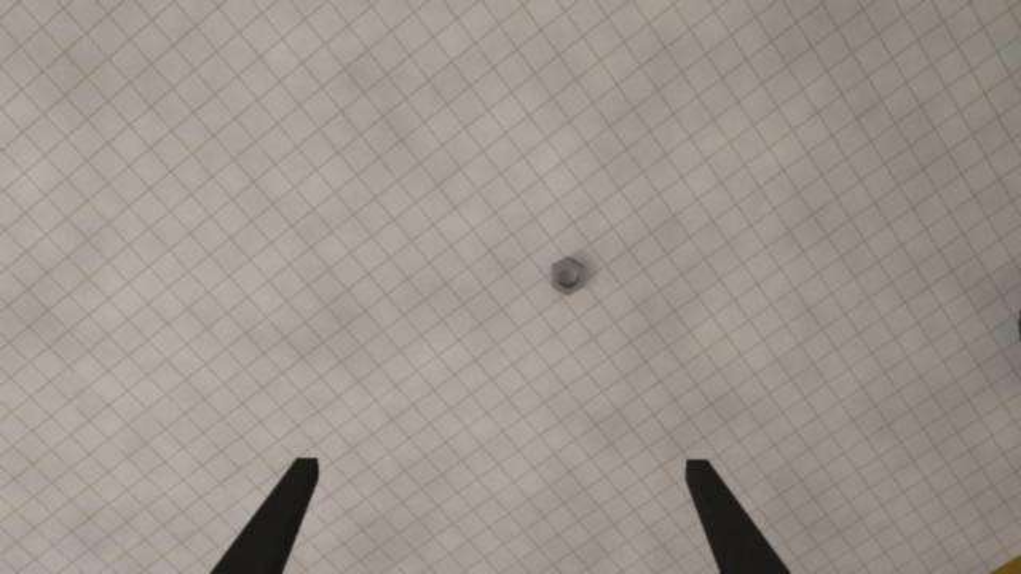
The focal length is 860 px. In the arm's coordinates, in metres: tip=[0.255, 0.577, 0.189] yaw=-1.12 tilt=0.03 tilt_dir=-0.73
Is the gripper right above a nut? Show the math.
Nut: pixel (575, 283)
Spot straight below the gripper: (491, 210)
Gap right in the picture ≈ 0.042 m
Gap up in the picture ≈ -0.036 m
Picture right, in the arm's axes = (cos(yaw), sin(yaw)) = (cos(-1.12), sin(-1.12)) = (0.436, -0.900)
Picture up, in the arm's axes = (-sin(yaw), cos(yaw)) = (0.900, 0.436)
Move = gap right × picture right + gap up × picture up = 0.042 × (0.436, -0.900) + (-0.036) × (0.900, 0.436) = (-0.014, -0.053) m
Target = tip + move = (0.255, 0.577) + (-0.014, -0.053) = (0.241, 0.524) m
Length of the move = √((-0.014)² + (-0.053)²) = 0.055 m
Lined up (within 0.02 m)? 0.055 ≥ 0.02, so no
